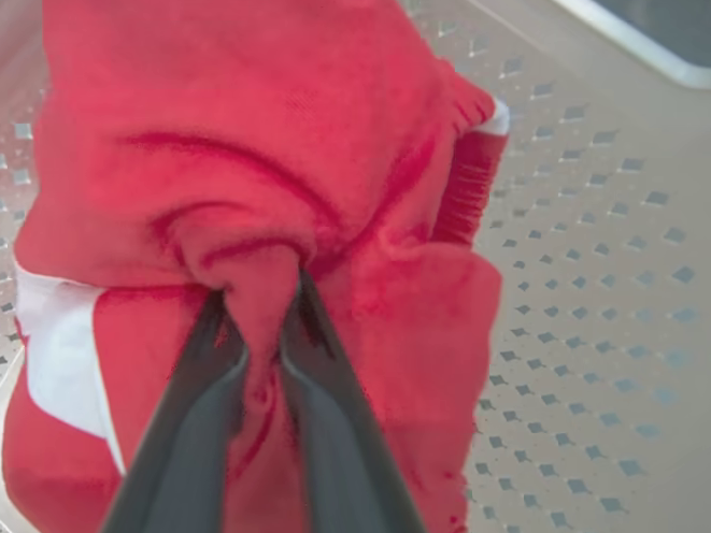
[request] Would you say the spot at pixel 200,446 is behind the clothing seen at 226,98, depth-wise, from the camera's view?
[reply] nope
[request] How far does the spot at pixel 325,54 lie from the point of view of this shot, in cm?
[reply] 9.0 centimetres
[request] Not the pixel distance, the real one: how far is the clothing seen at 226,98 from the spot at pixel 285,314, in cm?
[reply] 3.7 centimetres
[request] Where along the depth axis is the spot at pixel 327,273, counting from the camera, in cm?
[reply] 9.5 centimetres
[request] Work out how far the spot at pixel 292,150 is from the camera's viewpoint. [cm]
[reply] 8.5 centimetres
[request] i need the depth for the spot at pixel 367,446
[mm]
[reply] 66 millimetres
